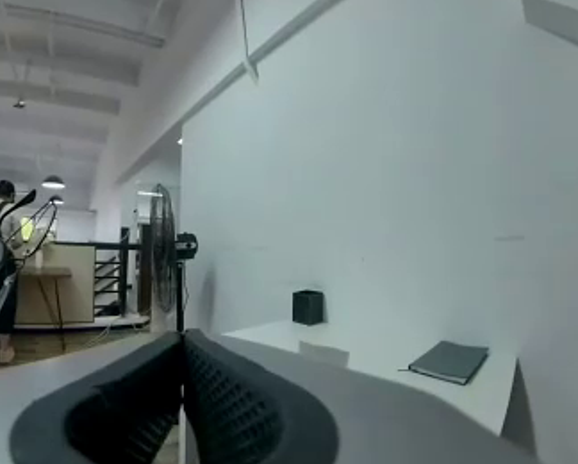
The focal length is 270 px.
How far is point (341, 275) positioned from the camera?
3.773 ft

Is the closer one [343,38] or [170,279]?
[343,38]

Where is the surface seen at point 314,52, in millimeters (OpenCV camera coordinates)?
(181, -850, 1200)

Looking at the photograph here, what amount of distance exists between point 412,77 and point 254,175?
0.929 m

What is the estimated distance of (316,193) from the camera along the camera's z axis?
123.9 cm

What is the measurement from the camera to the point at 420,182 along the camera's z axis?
94.4cm

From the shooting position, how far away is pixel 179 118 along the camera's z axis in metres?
2.134

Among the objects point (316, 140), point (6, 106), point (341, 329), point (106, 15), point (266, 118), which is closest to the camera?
point (341, 329)

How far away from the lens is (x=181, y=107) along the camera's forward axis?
2.106m

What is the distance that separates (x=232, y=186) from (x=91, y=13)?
2.572 meters

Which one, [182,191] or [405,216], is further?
[182,191]

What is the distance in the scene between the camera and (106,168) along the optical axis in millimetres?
4159

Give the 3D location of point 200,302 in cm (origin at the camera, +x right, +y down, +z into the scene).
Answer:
(-61.8, 53.5, 191.2)

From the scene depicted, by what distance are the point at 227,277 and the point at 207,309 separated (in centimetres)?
35.5

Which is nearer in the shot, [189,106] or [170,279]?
[170,279]

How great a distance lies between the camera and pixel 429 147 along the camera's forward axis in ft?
3.002

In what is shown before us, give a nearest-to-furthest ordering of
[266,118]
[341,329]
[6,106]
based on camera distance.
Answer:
[341,329] → [266,118] → [6,106]

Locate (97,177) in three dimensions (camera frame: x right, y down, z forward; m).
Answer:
(-3.675, -1.027, 4.264)

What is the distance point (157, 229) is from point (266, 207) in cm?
69.3

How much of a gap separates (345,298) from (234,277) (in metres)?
0.747

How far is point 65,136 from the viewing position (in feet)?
12.584

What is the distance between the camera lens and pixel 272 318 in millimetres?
1412

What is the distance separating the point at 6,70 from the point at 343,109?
4837 millimetres
